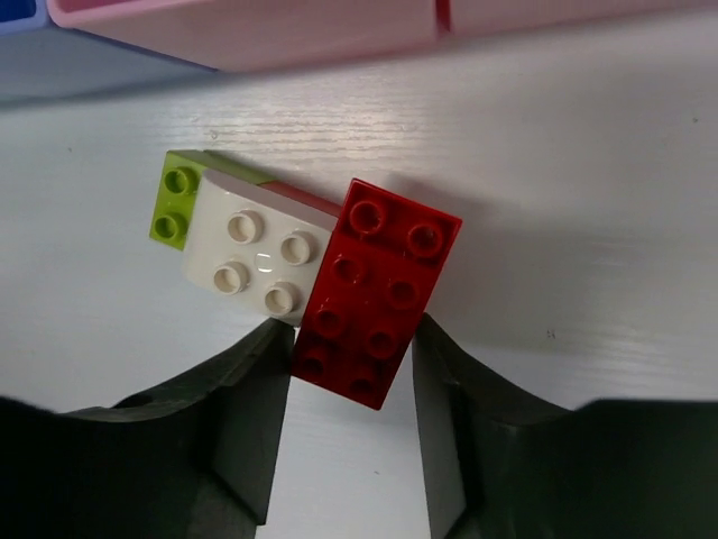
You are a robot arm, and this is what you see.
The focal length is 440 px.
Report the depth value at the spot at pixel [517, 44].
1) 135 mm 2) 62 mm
1

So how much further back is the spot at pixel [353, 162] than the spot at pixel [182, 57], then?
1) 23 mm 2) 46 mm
1

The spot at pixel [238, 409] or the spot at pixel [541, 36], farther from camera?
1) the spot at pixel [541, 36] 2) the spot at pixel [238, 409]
1

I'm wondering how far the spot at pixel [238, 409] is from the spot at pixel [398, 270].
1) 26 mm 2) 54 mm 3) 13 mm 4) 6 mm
2

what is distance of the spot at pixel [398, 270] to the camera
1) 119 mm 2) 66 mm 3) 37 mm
1

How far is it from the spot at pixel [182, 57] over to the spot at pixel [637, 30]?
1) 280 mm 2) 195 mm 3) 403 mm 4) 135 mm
4

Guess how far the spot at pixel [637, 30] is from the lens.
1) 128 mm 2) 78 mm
1

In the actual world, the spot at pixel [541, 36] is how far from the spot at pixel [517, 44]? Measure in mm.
7 mm

